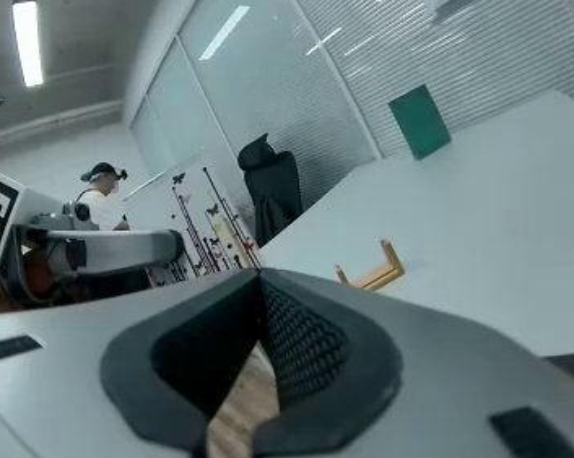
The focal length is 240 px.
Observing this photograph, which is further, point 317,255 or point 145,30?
point 145,30

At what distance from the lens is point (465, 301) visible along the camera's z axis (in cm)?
31.0

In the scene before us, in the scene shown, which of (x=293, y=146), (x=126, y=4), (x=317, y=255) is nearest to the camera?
(x=317, y=255)

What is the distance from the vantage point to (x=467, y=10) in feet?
2.03

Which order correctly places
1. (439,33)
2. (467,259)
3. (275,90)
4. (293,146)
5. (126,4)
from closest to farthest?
(467,259)
(439,33)
(275,90)
(293,146)
(126,4)

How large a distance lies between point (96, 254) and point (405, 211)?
65.2cm

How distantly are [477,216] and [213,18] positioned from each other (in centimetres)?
203.5

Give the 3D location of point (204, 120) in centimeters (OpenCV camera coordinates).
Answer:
(-77.4, -97.4, 203.4)

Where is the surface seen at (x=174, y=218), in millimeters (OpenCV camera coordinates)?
(-87, -5, 182)

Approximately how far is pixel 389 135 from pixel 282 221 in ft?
2.43

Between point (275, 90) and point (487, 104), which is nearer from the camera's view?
point (487, 104)

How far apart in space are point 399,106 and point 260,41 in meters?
1.05

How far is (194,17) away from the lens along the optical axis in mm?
1441

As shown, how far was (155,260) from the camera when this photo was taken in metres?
0.17

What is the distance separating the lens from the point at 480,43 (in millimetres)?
675

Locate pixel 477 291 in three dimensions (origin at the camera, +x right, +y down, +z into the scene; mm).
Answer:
(260, 101, 311)

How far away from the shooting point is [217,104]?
71.83 inches

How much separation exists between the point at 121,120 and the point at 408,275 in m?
4.58

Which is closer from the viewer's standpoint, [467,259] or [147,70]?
[467,259]

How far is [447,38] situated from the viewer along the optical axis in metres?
0.74

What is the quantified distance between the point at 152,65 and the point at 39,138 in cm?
243.6

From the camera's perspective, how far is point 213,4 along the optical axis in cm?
127.4

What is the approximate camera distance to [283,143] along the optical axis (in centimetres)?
162.0
